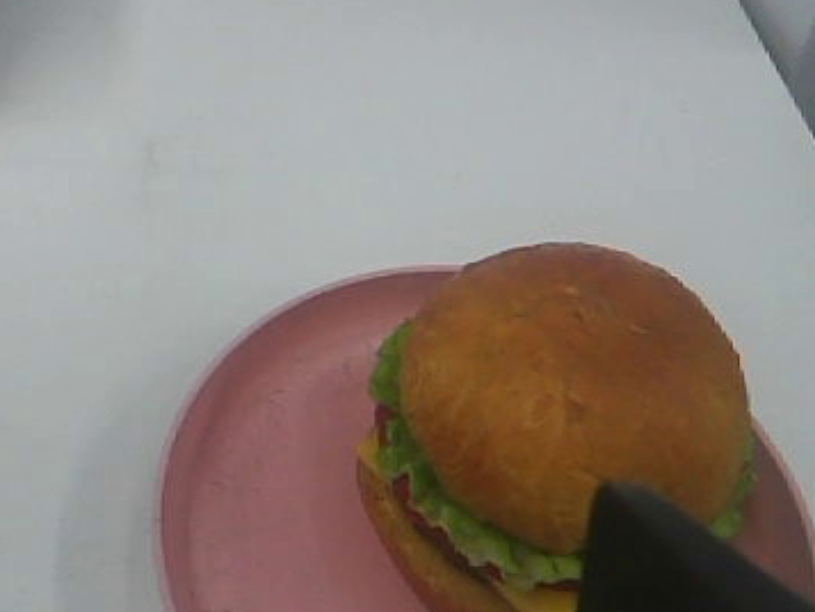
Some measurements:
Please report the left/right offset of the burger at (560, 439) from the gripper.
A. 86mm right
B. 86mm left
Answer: A. 86mm right
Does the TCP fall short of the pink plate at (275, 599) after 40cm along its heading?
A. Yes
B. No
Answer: B. No
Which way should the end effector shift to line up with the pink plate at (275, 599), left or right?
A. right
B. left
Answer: A. right
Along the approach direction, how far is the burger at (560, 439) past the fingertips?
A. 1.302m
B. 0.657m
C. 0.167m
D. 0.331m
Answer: C. 0.167m
